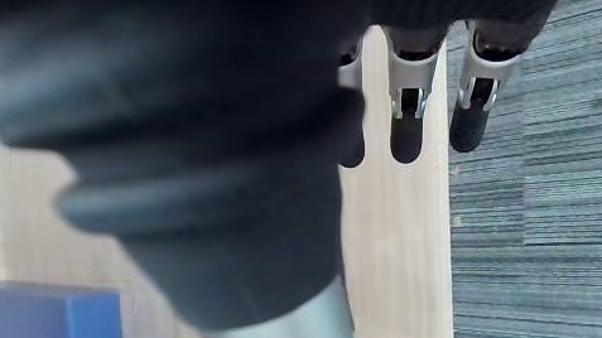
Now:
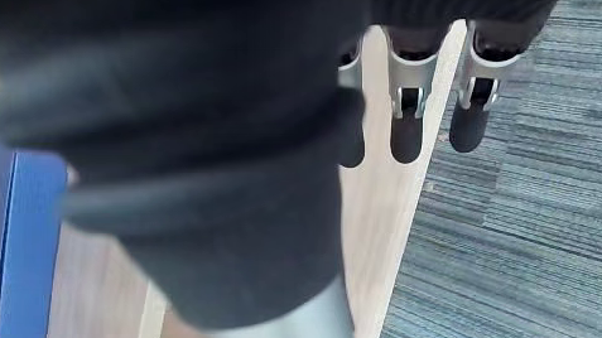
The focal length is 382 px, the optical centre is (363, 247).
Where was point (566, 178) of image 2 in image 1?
[595, 171]
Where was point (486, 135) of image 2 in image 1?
[498, 154]
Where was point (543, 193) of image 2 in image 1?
[577, 193]
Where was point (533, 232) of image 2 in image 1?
[581, 235]
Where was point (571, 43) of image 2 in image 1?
[553, 45]
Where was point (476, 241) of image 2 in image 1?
[524, 261]
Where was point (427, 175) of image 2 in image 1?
[451, 210]
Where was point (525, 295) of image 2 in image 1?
[597, 301]
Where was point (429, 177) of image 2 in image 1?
[454, 212]
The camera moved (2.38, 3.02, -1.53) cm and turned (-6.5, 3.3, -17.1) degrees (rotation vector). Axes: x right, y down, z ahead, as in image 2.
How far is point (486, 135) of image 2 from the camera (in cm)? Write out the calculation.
Match in image 1: (498, 154)
Lens distortion: small
With the camera's turn undone = (498, 154) rotated by (6.5, -3.3, 17.1) degrees = (505, 151)
Parallax in x = 505 - 486 = 19 px
Pixels from centre = 505 - 363 = 142 px
Depth = (focal length · move right - pixels from centre · move ahead) / parallax = (382 · 2.38 - 142 · (-1.53)) / 19 = (909.16 - (-217.26)) / 19 = 1126.42 / 19 = 59.3 cm
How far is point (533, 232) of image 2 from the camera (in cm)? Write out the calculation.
Match in image 1: (581, 235)
Lens distortion: small
With the camera's turn undone = (581, 235) rotated by (6.5, -3.3, 17.1) degrees = (554, 253)
Parallax in x = 554 - 533 = 21 px
Pixels from centre = 554 - 363 = 191 px
Depth = (focal length · move right - pixels from centre · move ahead) / parallax = (382 · 2.38 - 191 · (-1.53)) / 21 = (909.16 - (-292.23)) / 21 = 1201.39 / 21 = 57.2 cm
